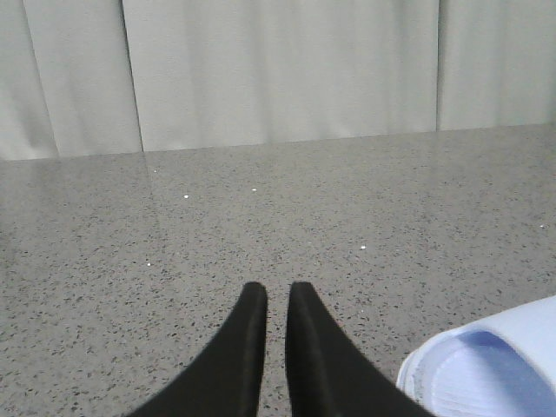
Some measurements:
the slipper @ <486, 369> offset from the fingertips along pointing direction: 0.05 m.
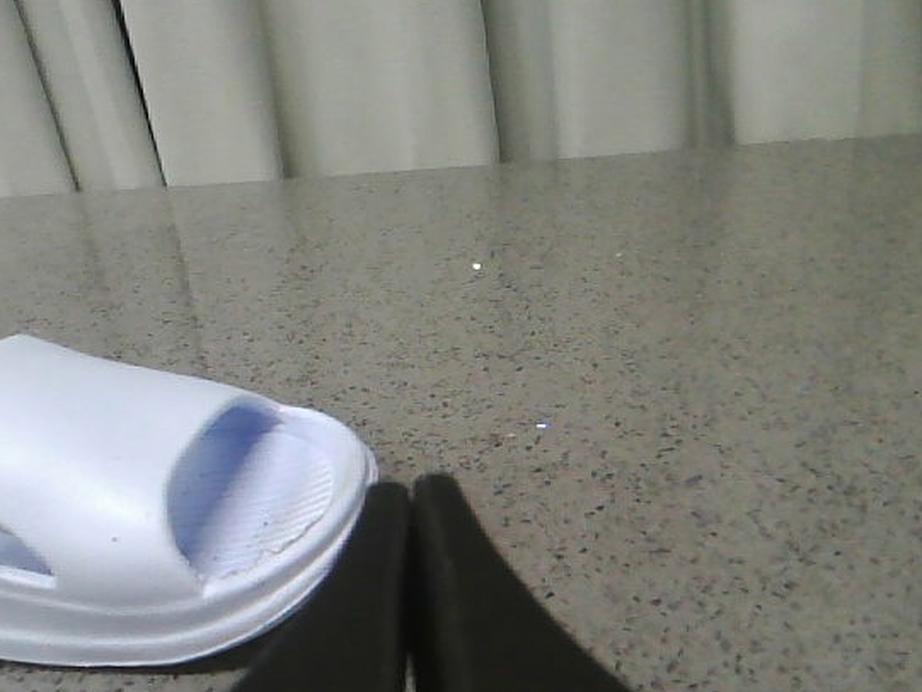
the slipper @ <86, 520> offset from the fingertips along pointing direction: 0.08 m.
